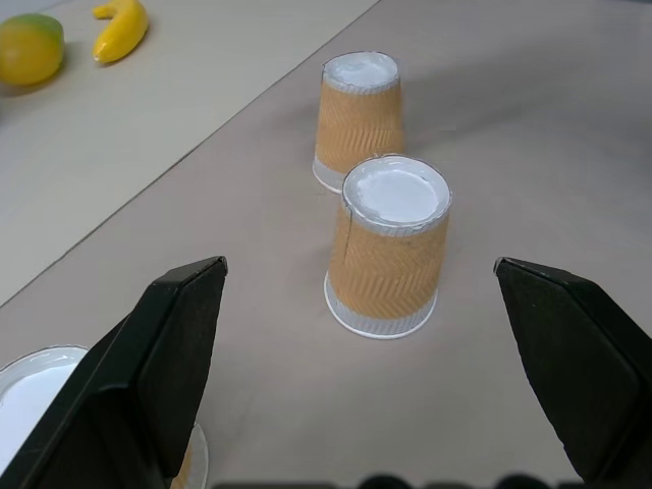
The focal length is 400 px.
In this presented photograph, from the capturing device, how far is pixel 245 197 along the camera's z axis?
0.316 metres

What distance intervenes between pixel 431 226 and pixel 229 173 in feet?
0.661

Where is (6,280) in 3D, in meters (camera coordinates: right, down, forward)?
(-0.216, 0.023, 0.268)

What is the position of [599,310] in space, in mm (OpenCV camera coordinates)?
(48, 11, 70)

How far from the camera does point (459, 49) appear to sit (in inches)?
18.66

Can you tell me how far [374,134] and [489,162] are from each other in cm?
11.2

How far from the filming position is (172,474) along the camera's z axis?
0.071 m

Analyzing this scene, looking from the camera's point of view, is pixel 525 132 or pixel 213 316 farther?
pixel 525 132

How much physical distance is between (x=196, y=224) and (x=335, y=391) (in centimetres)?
16.1

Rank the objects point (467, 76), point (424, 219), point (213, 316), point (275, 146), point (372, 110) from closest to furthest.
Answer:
point (213, 316), point (424, 219), point (372, 110), point (275, 146), point (467, 76)

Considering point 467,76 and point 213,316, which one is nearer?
point 213,316

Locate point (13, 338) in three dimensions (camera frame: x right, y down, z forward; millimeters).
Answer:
(-190, 56, 241)

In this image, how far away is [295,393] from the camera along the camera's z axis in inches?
8.49

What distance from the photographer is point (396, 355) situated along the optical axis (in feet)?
0.749

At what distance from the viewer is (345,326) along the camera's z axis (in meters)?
0.241

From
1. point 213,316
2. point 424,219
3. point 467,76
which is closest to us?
point 213,316

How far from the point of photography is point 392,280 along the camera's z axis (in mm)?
204

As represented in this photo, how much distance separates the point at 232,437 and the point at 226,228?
0.146 meters

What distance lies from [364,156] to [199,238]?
135 millimetres

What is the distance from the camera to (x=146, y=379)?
6.1cm

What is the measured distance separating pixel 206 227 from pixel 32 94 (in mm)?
300

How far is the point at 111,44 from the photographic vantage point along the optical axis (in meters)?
0.456

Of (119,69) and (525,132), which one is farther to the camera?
(119,69)
